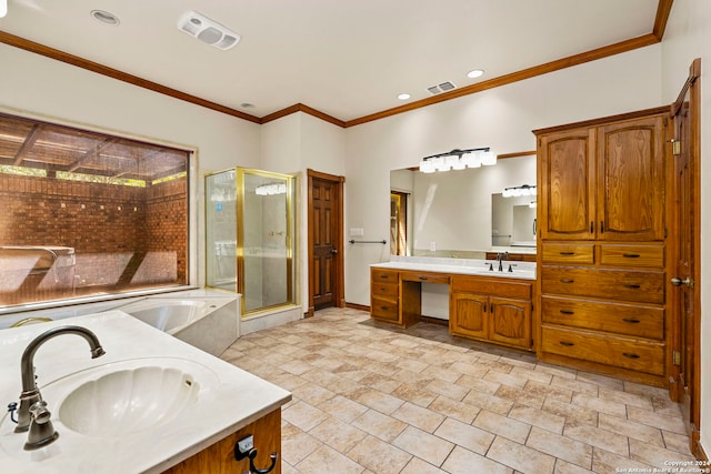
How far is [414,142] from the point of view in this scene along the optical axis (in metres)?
4.51

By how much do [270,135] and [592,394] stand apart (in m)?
4.73

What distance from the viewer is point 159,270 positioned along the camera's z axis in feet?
13.4

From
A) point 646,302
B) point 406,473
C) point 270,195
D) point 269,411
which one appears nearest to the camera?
point 269,411

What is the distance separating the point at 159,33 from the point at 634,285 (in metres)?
4.41

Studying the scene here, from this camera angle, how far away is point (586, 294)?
2.80 metres

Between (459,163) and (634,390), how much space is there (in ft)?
8.79

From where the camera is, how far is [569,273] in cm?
288

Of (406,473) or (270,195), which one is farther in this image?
(270,195)

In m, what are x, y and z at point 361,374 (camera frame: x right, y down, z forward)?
(0.05, 1.15, 2.84)

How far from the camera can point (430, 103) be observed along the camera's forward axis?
4336 millimetres

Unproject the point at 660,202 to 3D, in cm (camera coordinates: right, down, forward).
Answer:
(227, -26, 252)

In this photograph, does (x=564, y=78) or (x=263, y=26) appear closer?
(x=263, y=26)

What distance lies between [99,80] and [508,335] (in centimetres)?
485

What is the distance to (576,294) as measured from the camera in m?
2.85

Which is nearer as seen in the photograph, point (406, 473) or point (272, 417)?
point (272, 417)

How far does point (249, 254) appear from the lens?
4.33 metres

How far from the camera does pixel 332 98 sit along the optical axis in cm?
435

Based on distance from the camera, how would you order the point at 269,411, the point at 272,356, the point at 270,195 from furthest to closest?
the point at 270,195, the point at 272,356, the point at 269,411

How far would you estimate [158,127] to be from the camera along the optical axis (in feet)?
13.0

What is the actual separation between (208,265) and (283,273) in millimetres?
979

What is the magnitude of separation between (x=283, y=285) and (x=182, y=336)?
6.10 feet

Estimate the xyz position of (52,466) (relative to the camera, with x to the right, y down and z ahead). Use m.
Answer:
(-0.63, 0.48, 0.70)
